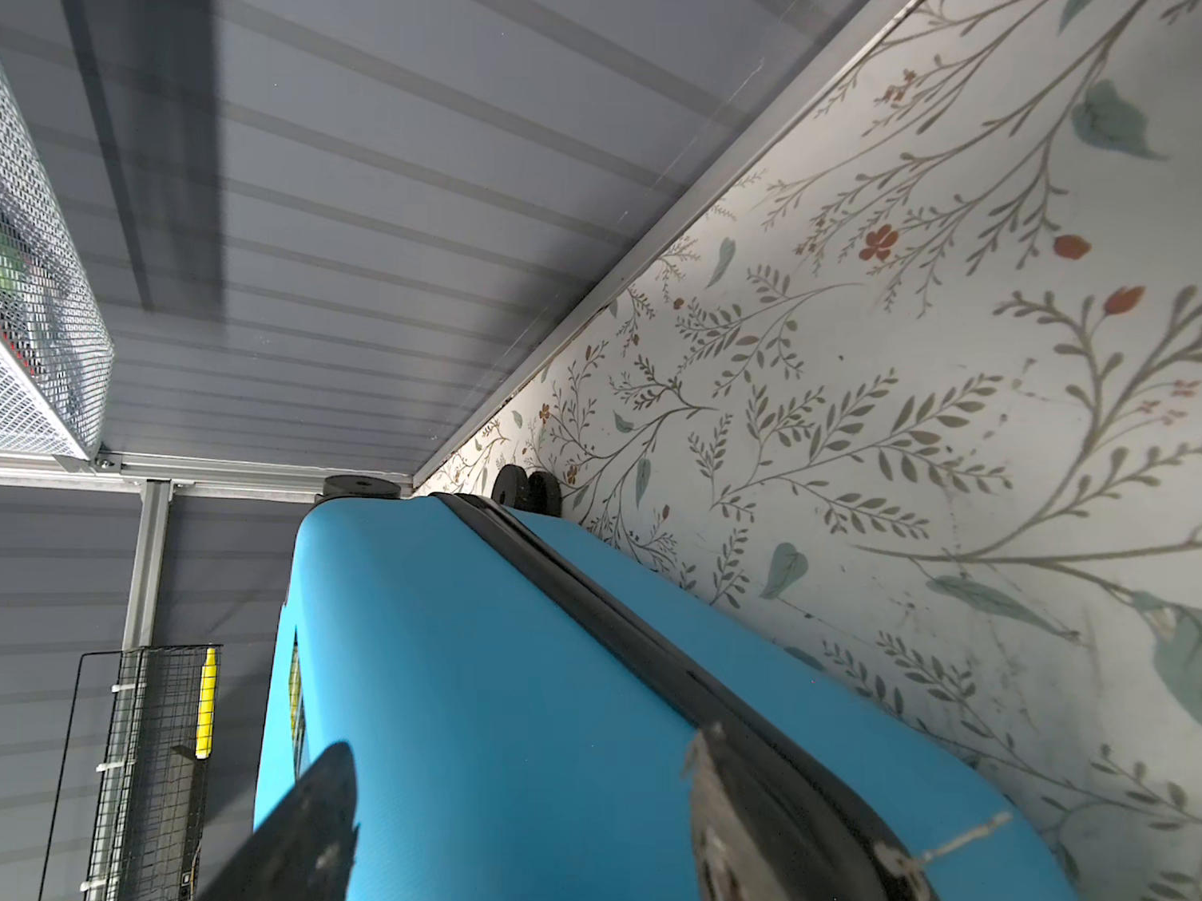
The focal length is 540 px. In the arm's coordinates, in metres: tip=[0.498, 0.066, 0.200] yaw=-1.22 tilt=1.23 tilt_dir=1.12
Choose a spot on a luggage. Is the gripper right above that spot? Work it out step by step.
Luggage: at (518, 736)
Going straight down, the gripper lands at: (1023, 706)
Offset right in the picture ~ -0.049 m
Offset up in the picture ~ -0.003 m
Picture right, in the arm's axes = (cos(yaw), sin(yaw)) = (cos(-1.22), sin(-1.22)) = (0.344, -0.939)
Picture up, in the arm's axes = (-sin(yaw), cos(yaw)) = (0.939, 0.344)
Move = offset right * picture right + offset up * picture up = -0.049 * (0.344, -0.939) + (-0.003) * (0.939, 0.344) = (-0.020, 0.045) m
New position = tip + move = (0.498, 0.066) + (-0.020, 0.045) = (0.478, 0.111) m
Distance to move = sqrt((-0.020)**2 + 0.045**2) = 0.049 m
Lined up (within 0.02 m)? 0.049 >= 0.02, so no
